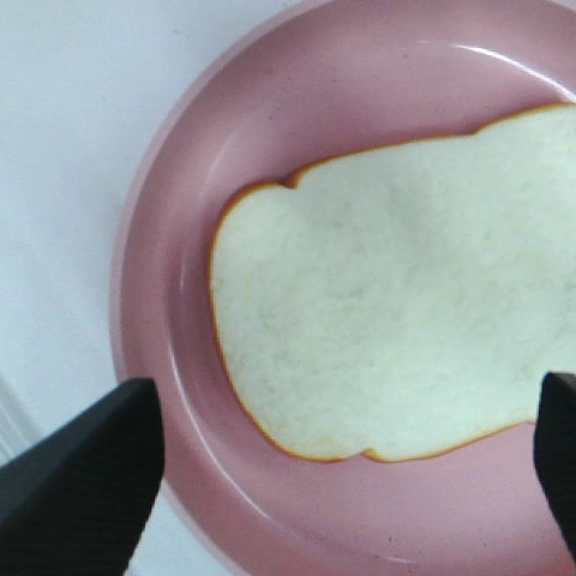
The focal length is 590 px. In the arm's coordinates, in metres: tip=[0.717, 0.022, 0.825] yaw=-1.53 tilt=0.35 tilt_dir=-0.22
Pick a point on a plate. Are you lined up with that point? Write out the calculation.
Plate: pixel (341, 77)
Spot straight below the gripper: (324, 356)
Offset right in the picture ≈ 0.006 m
Offset up in the picture ≈ 0.092 m
Picture right, in the arm's axes = (cos(yaw), sin(yaw)) = (cos(-1.53), sin(-1.53)) = (0.041, -0.999)
Picture up, in the arm's axes = (-sin(yaw), cos(yaw)) = (0.999, 0.041)
Move = offset right × picture right + offset up × picture up = 0.006 × (0.041, -0.999) + 0.092 × (0.999, 0.041) = (0.092, -0.002) m
Goal = tip + move = (0.717, 0.022) + (0.092, -0.002) = (0.809, 0.020) m
Distance to move = √(0.092² + (-0.002)²) = 0.092 m
Lined up (within 0.02 m)? 0.092 ≥ 0.02, so no
